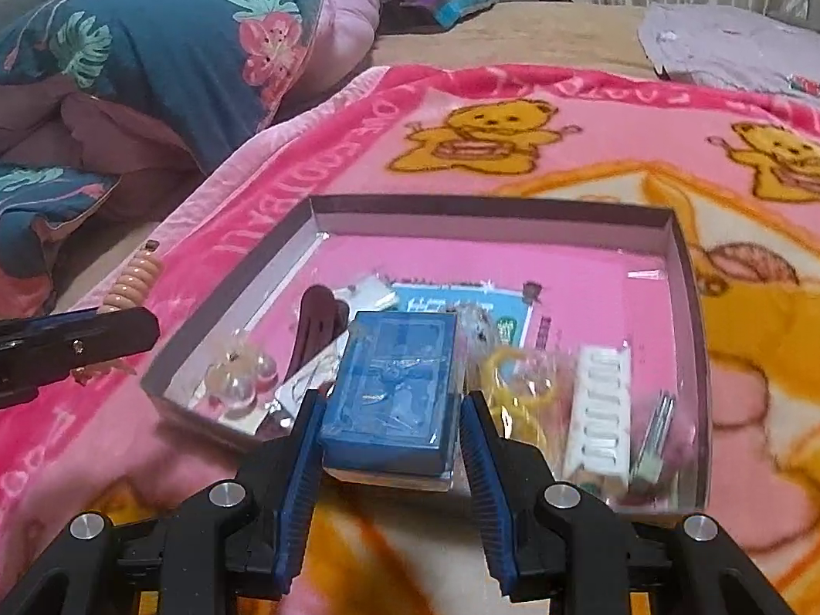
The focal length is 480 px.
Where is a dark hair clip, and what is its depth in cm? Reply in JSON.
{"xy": [316, 321], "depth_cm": 28.6}
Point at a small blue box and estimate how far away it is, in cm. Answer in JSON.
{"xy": [389, 390], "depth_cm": 10.8}
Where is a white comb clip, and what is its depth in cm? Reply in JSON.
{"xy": [602, 417], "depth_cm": 18.4}
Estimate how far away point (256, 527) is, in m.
0.07
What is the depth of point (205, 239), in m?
0.47
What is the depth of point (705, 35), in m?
0.81
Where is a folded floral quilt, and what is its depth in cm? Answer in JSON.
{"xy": [150, 74], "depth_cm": 44.9}
